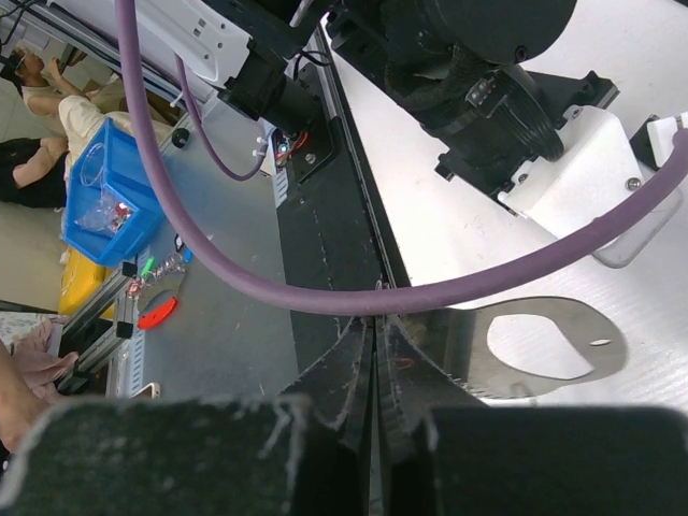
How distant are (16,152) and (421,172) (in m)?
2.803

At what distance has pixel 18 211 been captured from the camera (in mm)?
2646

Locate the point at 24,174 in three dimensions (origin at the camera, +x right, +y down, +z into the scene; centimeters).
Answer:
(-164.4, -42.9, 251.1)

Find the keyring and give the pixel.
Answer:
(558,346)

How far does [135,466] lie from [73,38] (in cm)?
93.9

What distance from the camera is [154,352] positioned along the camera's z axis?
2.371 ft

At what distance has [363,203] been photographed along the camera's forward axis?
504 mm

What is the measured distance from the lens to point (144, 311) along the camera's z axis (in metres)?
0.792

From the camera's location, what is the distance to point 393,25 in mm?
191

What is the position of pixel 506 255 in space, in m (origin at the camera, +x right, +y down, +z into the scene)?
(0.131, -0.002, 0.364)

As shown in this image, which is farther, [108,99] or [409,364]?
[108,99]

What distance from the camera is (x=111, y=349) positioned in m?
0.817

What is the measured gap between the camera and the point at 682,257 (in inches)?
10.90

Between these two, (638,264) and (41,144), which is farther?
(41,144)

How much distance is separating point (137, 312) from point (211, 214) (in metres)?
0.226

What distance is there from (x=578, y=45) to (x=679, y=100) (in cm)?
10.7

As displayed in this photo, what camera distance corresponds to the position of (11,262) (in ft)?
8.163

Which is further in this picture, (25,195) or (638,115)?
(25,195)
